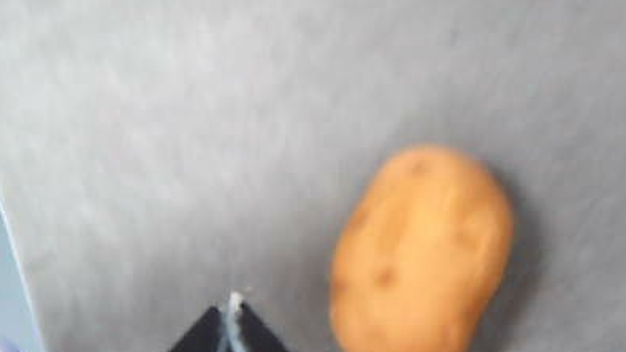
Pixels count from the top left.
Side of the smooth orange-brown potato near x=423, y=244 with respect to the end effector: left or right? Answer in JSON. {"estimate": "right"}
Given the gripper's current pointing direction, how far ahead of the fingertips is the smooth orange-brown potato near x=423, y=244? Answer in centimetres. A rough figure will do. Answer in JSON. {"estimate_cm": 12}
